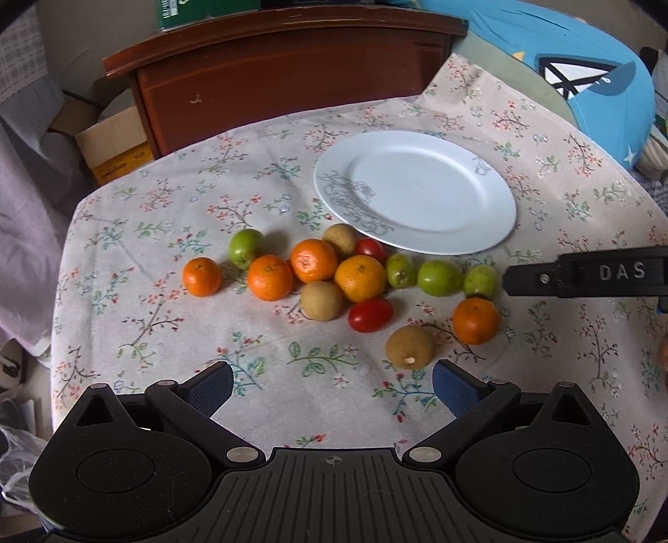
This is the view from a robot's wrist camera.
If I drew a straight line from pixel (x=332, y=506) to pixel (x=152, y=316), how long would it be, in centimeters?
Roughly 22.1 cm

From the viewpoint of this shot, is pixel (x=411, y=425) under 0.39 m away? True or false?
True

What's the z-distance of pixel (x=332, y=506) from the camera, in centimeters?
Roughly 4.5 cm

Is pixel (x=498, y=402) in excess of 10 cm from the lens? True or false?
False

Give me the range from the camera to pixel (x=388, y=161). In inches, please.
Roughly 12.8 in

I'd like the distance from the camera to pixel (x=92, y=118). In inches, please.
Roughly 17.0 in

